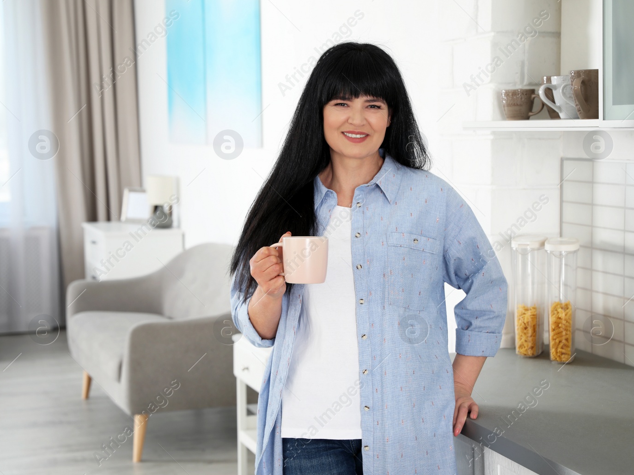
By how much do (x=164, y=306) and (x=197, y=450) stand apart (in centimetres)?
109

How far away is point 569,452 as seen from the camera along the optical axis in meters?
1.24

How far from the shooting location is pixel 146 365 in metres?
2.94

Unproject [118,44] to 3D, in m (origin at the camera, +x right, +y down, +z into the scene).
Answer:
(-1.50, -1.47, 5.43)

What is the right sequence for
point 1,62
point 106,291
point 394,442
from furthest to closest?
point 1,62
point 106,291
point 394,442

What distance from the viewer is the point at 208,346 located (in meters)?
3.02

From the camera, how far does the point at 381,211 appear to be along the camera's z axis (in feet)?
4.37

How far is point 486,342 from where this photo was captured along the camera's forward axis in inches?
54.1

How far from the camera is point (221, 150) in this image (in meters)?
3.86

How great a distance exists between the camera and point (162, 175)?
4713 mm

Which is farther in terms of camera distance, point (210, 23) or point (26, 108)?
point (26, 108)

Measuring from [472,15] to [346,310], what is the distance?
0.99 meters

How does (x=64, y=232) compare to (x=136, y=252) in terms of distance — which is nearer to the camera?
(x=136, y=252)

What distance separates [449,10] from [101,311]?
2696mm

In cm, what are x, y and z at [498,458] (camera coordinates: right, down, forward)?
(35, 42, 137)

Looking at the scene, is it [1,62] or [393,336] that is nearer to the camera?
[393,336]

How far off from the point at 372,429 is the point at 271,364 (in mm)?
229

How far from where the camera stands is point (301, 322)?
1.34m

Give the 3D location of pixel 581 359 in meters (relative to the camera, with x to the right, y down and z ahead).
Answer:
(0.68, 0.31, 1.83)

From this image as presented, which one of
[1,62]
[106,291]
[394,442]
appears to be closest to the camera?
[394,442]

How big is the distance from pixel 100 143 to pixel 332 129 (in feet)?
14.5

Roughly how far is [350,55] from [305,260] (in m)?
0.40

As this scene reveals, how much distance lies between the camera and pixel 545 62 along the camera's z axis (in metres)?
1.90
